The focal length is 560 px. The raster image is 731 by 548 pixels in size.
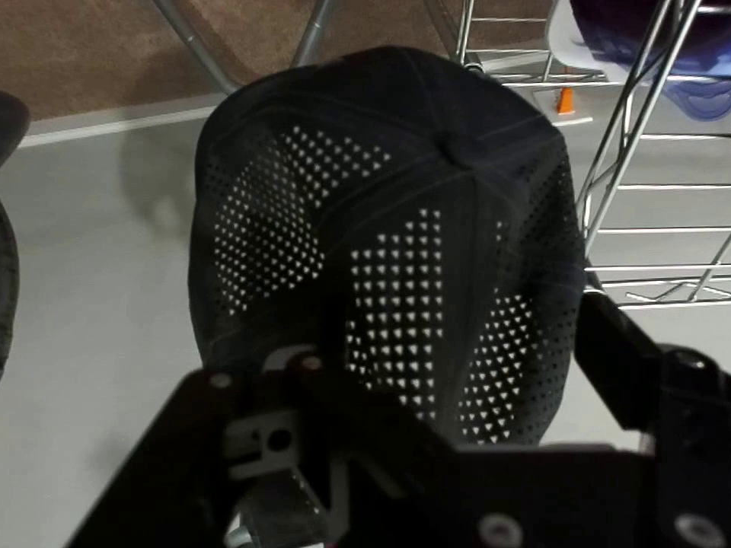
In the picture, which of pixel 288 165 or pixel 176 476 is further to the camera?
pixel 288 165

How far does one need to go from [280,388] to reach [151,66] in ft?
4.123

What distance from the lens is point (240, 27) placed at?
3.812 ft

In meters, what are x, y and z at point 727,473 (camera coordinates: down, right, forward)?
(0.029, 0.052, 0.080)

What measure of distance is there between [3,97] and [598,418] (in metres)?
0.634

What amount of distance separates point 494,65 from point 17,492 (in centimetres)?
111.9

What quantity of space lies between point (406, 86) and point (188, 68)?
116.3cm

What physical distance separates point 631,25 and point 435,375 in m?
0.386

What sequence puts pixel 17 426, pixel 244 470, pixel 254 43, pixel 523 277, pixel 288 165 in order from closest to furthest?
1. pixel 244 470
2. pixel 288 165
3. pixel 523 277
4. pixel 17 426
5. pixel 254 43

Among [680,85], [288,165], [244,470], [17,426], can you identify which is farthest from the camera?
[17,426]

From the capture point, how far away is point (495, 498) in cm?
7.4

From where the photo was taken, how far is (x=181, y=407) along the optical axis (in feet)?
0.344

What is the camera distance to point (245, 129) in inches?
7.43

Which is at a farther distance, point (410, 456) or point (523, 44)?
point (523, 44)

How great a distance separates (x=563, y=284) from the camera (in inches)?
7.96

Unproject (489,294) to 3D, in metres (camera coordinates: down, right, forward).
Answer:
(0.006, 0.036, 0.164)

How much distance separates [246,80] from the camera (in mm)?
1242

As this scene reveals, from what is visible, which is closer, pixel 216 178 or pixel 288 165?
pixel 288 165

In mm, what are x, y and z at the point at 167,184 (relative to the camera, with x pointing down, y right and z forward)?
(-168, -373, 1052)

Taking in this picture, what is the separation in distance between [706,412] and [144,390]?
736mm

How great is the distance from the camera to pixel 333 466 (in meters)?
0.102

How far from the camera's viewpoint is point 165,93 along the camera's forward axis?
1.241 m

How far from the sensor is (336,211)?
15.9 centimetres
